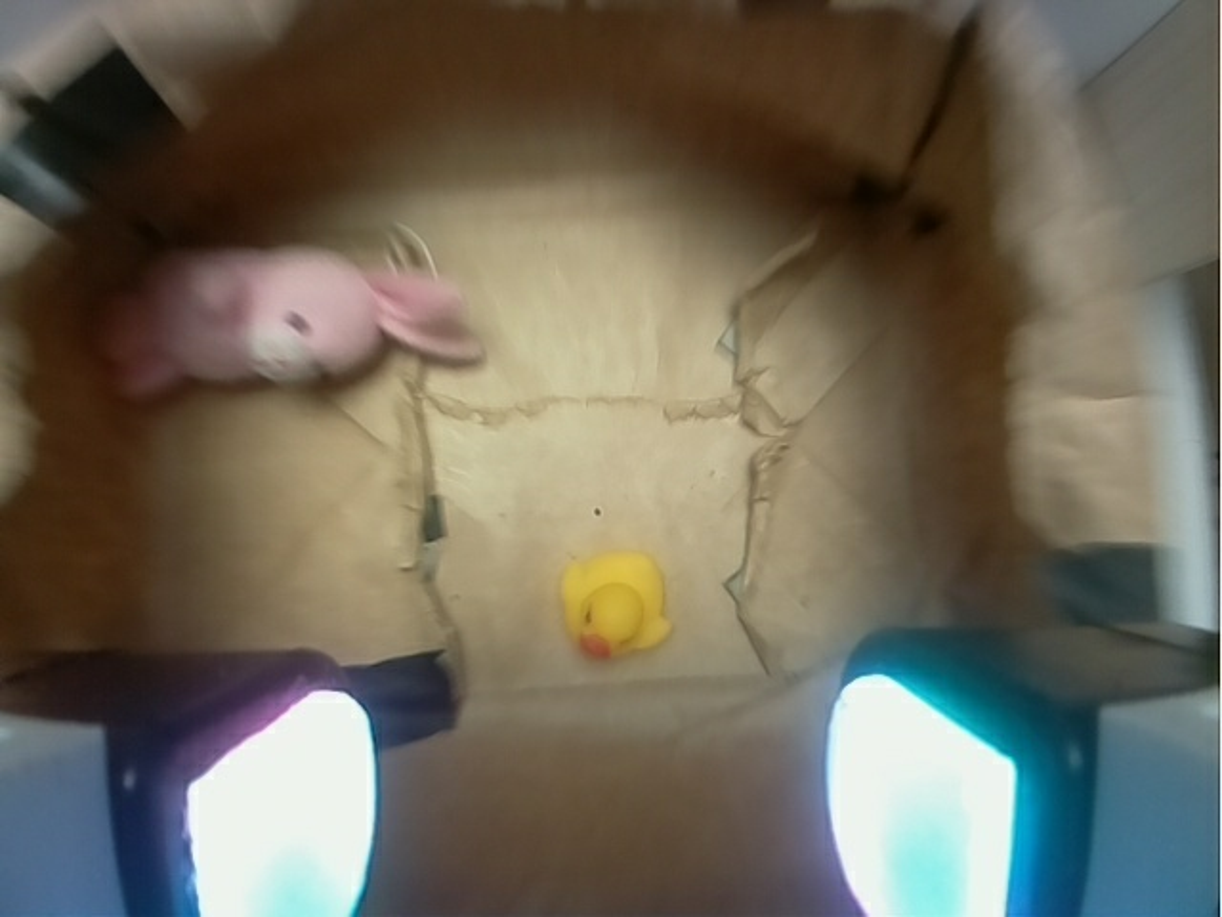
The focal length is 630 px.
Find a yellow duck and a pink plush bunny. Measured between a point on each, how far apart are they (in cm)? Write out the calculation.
Yellow duck: at (613, 593), depth ≈ 18.2 cm
Pink plush bunny: at (231, 314), depth ≈ 16.6 cm
Difference in the image plane ≈ 13.0 cm
Depth difference = 18.2 − 16.6 = 1.6 cm
Total distance = √(difference in the image plane² + depth difference²) = √(13.0² + 1.6²) = 13.1 cm
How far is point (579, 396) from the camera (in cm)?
20.6
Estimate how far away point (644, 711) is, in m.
0.20
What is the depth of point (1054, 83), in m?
0.10
